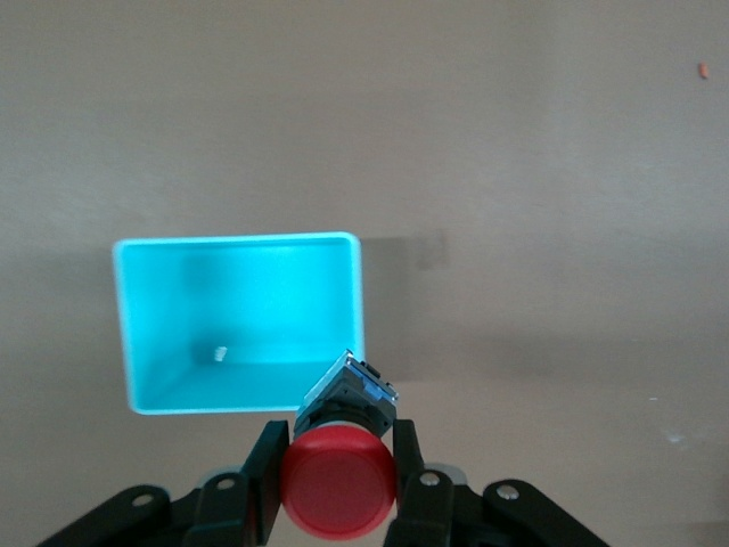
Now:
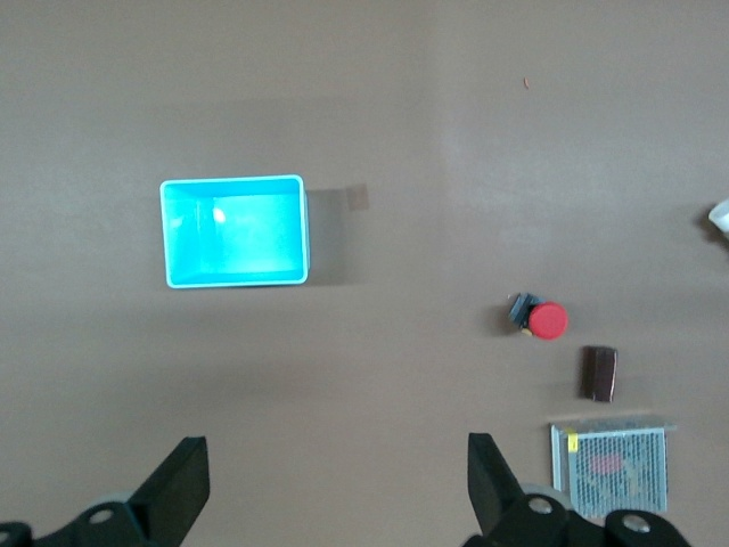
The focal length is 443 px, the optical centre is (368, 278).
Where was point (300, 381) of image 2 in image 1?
hidden
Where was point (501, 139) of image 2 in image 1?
[658, 161]
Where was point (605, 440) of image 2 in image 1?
out of view
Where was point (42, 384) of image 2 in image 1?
out of view
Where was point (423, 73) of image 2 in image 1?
[539, 54]
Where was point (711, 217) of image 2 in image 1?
out of view
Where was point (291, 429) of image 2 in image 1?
out of view
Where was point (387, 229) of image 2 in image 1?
[475, 299]
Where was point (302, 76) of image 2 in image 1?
[346, 58]
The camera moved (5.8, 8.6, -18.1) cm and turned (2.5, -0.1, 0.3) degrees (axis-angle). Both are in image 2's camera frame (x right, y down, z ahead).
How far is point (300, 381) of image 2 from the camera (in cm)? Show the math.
Match in image 1: hidden, so can't triangulate
Depth by eye ≈ 52.6 cm
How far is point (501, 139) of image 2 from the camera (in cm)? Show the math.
Match in image 1: (658, 161)
Lens distortion: small
Without the rotation = (658, 161) rotated by (-2.5, 0.1, -0.3) degrees = (655, 180)
Shift in x = 655 - 501 = 154 px
Pixels from centre = 655 - 368 = 287 px
Depth = (focal length × move right - pixels from centre × move ahead) / shift = (443 × 5.8 - 287 × (-18.1)) / 154 = (2569.4 - (-5194.7)) / 154 = 7764.1 / 154 = 50.4 cm
